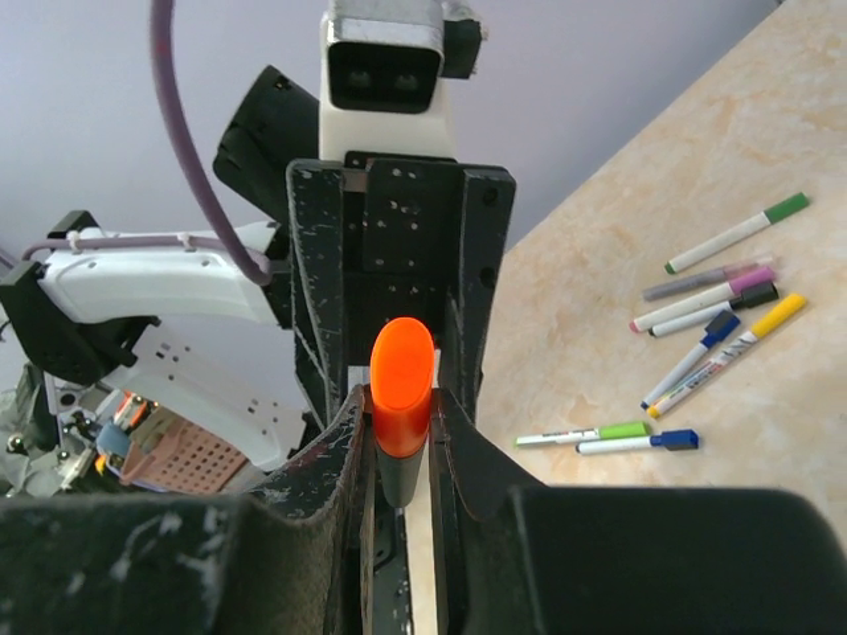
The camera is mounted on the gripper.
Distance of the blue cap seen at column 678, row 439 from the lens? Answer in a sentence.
I'd say 38.7cm.

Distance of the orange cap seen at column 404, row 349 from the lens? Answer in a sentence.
I'd say 12.7cm.

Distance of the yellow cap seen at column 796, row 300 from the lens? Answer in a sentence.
I'd say 38.1cm.

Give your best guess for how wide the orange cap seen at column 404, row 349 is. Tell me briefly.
roughly 1.4cm

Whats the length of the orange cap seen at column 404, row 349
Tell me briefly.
Somewhere around 3.5cm.

